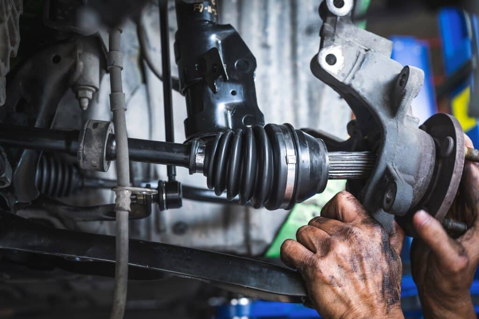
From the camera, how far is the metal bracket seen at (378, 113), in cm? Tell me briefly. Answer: I'd estimate 68.0cm.
